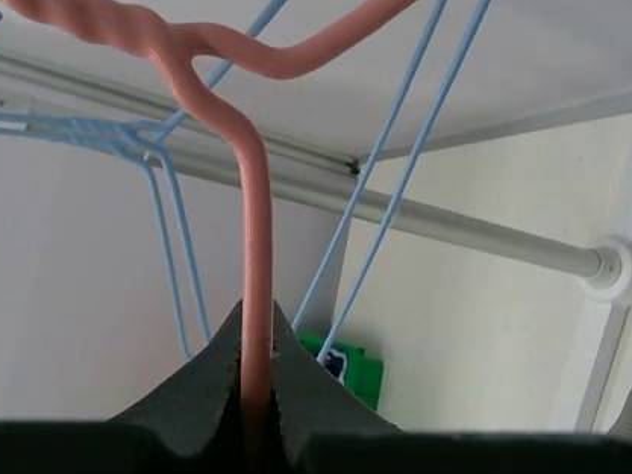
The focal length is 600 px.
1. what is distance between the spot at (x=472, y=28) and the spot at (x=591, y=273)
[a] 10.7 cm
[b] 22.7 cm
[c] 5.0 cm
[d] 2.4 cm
[b]
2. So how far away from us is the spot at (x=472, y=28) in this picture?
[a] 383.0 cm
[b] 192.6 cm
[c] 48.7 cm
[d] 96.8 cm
[c]
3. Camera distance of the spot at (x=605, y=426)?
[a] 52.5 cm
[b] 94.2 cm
[a]
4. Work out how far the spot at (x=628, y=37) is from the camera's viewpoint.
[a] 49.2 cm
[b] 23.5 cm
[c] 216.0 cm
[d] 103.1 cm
[a]
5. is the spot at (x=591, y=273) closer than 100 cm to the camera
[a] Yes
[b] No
[a]
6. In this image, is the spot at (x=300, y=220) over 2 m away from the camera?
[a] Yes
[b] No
[b]
